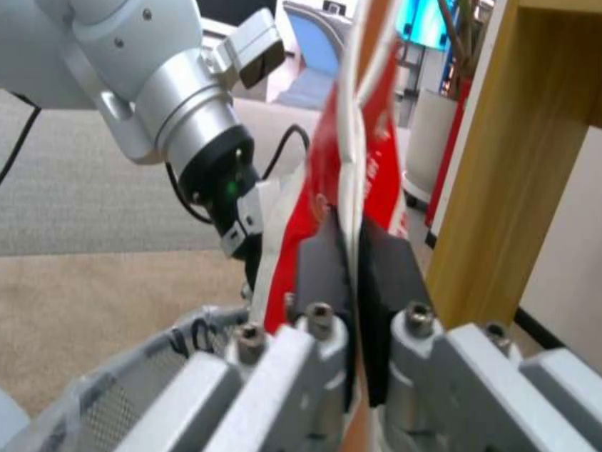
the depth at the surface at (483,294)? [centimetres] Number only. 88.6
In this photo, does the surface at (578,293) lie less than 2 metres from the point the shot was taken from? yes
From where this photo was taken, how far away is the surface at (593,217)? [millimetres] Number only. 1075
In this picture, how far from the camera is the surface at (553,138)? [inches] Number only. 31.2
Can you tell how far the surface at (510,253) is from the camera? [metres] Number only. 0.875
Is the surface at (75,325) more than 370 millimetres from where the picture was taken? yes
